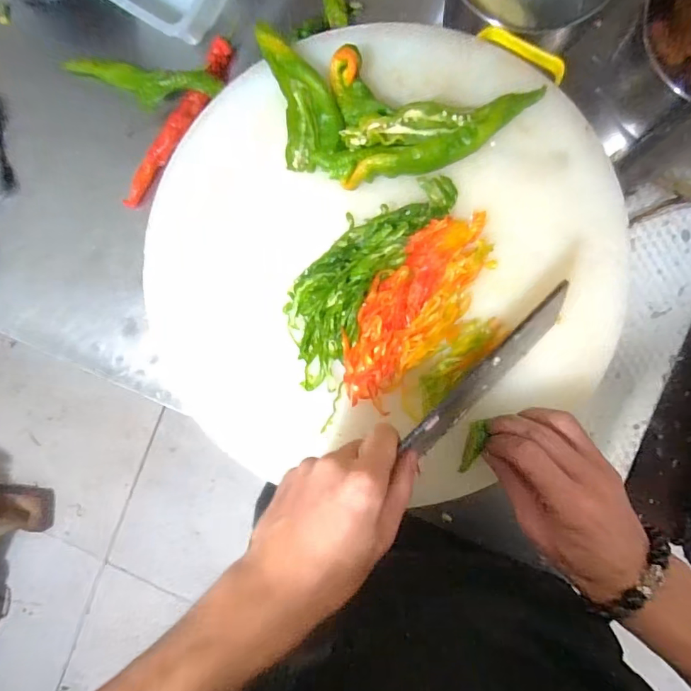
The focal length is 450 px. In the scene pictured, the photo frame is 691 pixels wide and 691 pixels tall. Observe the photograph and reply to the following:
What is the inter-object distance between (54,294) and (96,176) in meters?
0.151

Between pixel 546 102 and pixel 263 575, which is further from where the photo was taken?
pixel 546 102

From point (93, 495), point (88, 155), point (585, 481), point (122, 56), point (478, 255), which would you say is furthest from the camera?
point (93, 495)

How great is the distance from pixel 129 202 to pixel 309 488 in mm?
427

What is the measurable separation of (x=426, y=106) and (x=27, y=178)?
0.496 m

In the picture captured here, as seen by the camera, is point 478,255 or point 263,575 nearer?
point 263,575

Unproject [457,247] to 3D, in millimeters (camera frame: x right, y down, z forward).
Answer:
(94, -83, 377)

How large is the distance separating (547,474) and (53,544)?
164.7 centimetres

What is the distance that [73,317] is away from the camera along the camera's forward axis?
0.538 m

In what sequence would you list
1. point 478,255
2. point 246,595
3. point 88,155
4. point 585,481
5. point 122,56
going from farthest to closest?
point 122,56
point 88,155
point 478,255
point 585,481
point 246,595

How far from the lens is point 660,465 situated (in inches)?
25.18

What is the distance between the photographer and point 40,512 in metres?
1.413

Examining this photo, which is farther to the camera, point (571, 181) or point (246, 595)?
point (571, 181)

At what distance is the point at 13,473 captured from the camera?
4.616 ft

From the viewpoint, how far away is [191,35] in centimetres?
50.3

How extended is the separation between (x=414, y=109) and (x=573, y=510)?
0.316 meters

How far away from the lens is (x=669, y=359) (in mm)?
472

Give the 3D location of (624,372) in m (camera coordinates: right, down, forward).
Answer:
(0.298, 0.028, 0.477)

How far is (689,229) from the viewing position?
469 mm

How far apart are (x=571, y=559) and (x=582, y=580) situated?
20 mm

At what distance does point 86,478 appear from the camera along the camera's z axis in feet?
4.775

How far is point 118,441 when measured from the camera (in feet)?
4.493

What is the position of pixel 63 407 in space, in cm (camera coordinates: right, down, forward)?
(-91.0, 20.0, 143.7)
